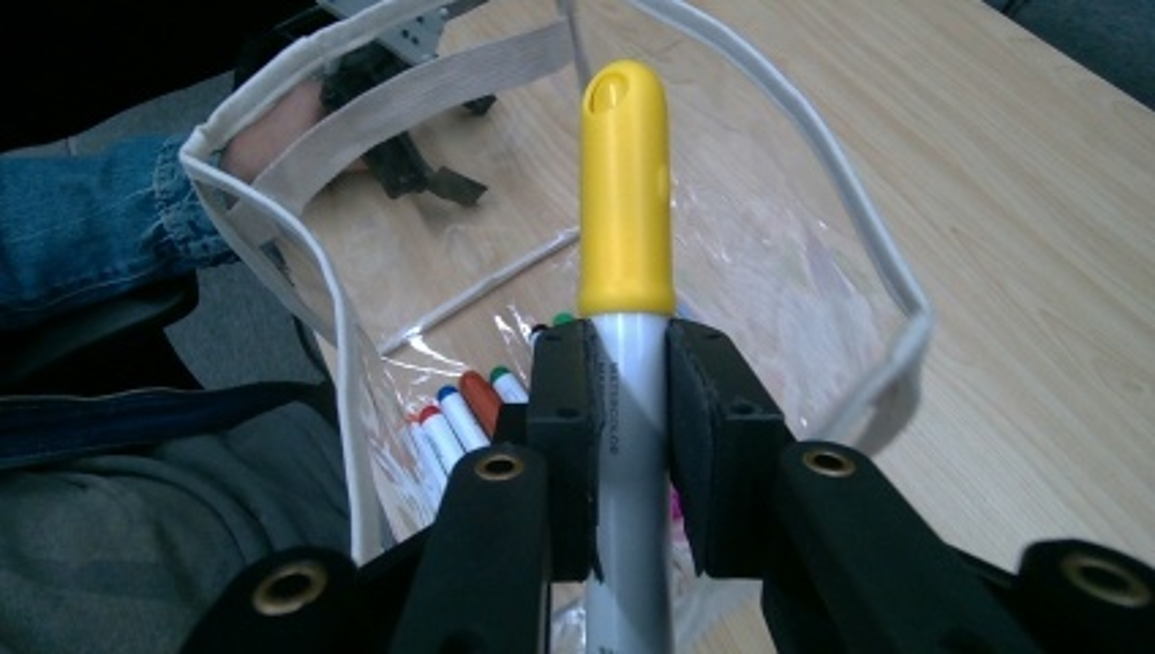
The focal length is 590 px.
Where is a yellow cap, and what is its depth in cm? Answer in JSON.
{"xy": [627, 273], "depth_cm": 11.6}
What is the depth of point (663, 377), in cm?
11.1
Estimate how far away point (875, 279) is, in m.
0.39
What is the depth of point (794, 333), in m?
0.38
